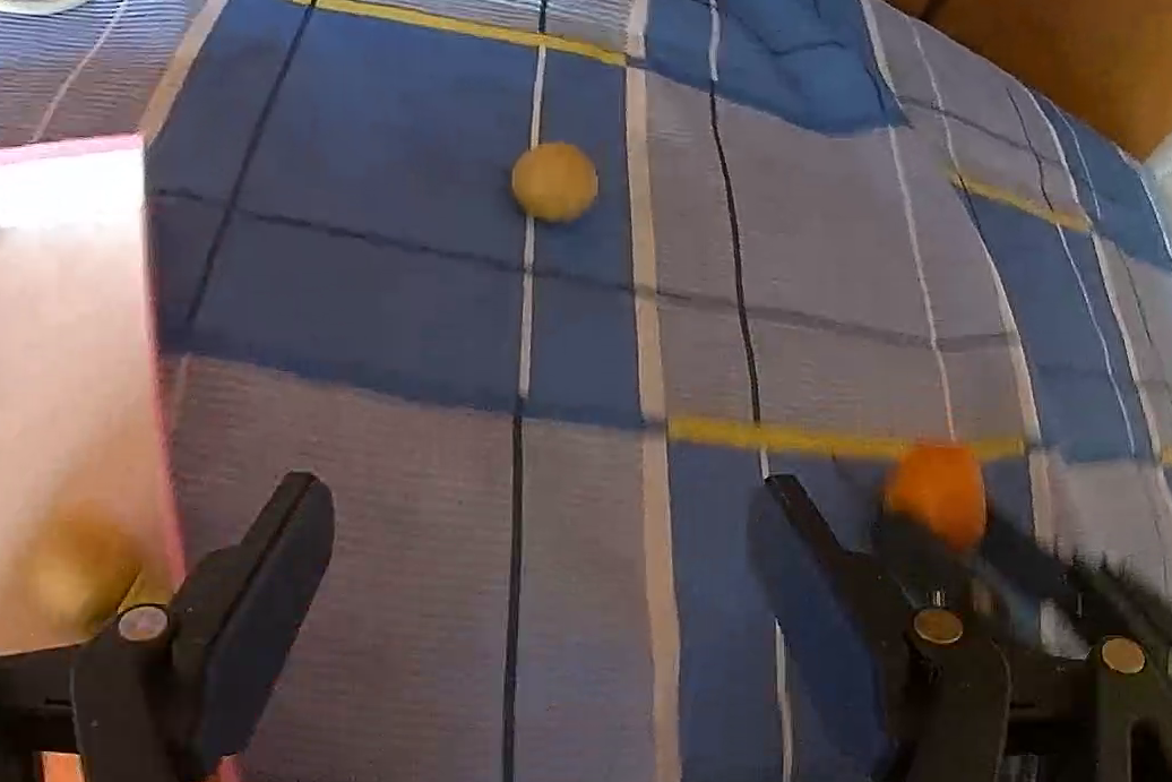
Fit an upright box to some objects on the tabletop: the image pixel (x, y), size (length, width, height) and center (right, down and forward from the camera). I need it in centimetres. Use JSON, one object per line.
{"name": "small beige ball", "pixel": [552, 182], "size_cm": [2.6, 1.9, 1.8], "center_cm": [-1.1, -6.6, 21.8]}

